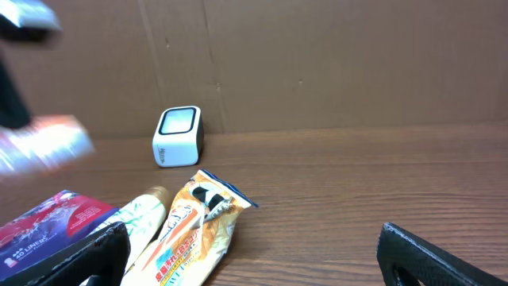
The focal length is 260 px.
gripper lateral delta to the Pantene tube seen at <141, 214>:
left 0.145 m
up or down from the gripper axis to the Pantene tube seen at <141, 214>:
down
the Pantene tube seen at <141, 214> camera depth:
0.336 m
